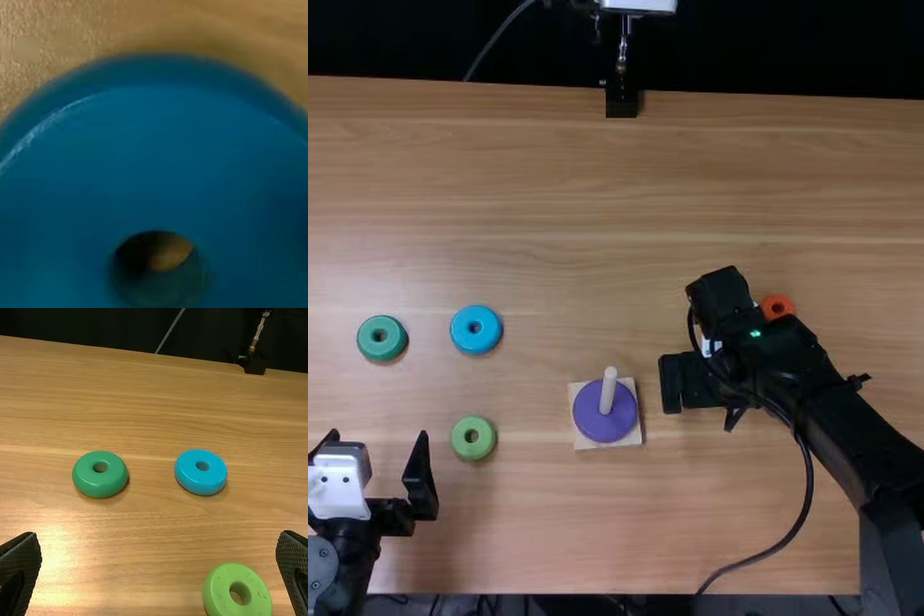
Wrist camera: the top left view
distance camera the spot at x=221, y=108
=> approx. 3.3 in
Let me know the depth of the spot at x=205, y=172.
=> approx. 3.4 in
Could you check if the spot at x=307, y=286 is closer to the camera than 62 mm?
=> no
